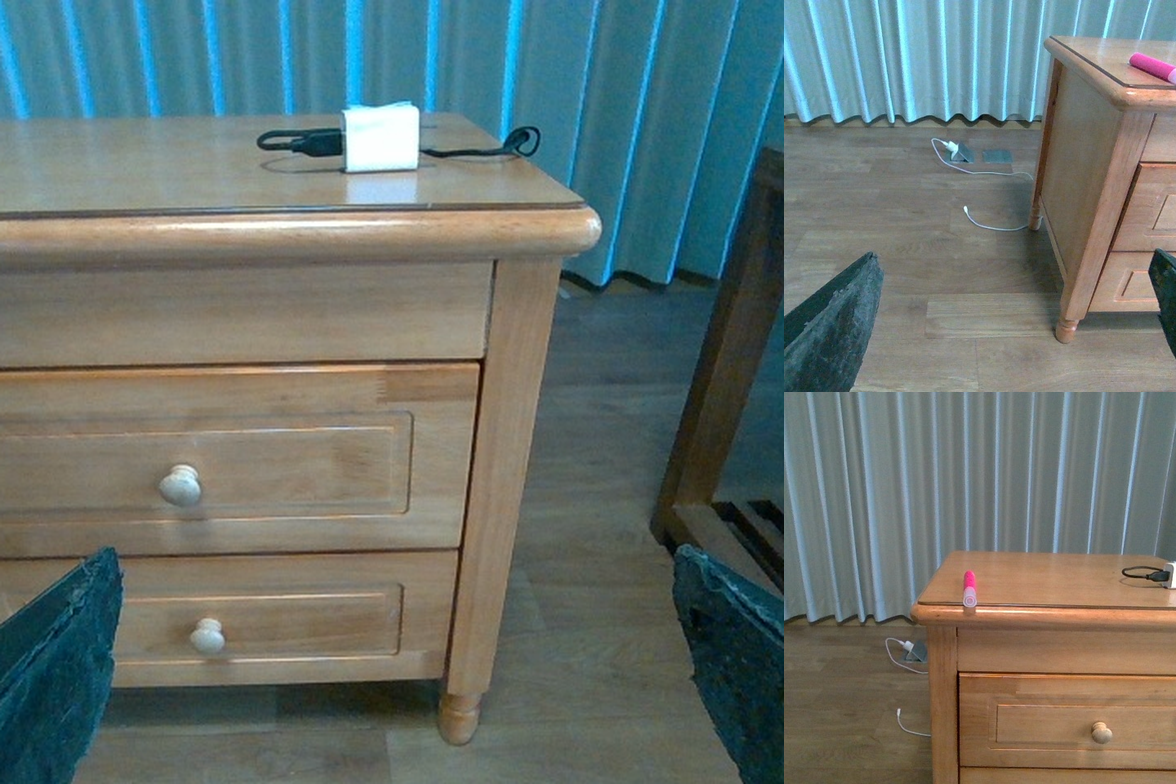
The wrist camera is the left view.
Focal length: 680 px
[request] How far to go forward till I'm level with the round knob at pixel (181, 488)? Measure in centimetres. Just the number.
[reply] 26.1
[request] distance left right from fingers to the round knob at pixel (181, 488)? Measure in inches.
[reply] 4.0 to the left
